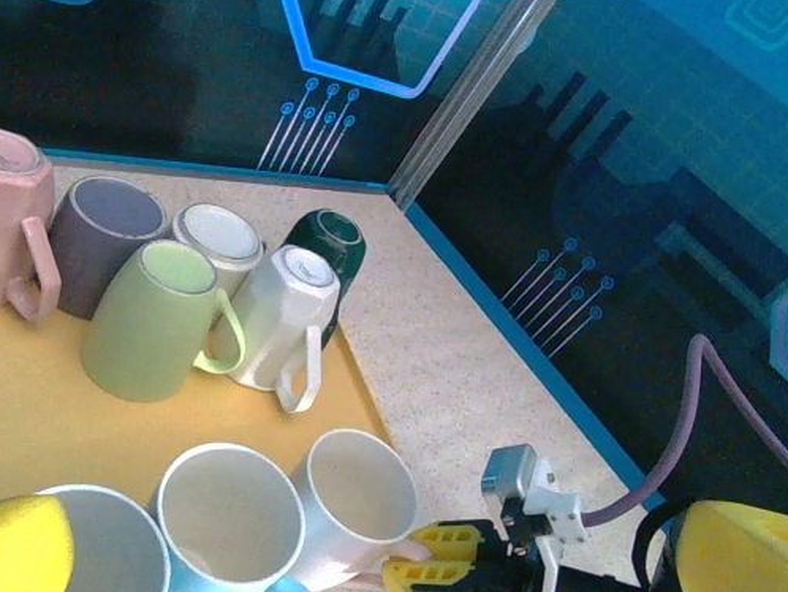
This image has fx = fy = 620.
Question: Would a block dropped immediately to the image-left of the pale green mug @ (159, 307) crowd the space between the pale green mug @ (159, 307) and the white mug @ (285, 303)?
Answer: no

Question: Pick the item nearer the photo's left edge: the pale green mug @ (159, 307) or the white mug @ (285, 303)?
Answer: the pale green mug

